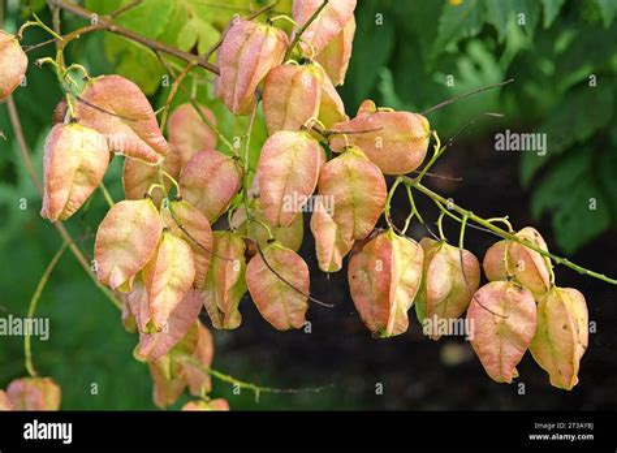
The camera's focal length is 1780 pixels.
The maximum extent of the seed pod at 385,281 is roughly 46 mm.
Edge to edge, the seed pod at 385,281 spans 31 mm.
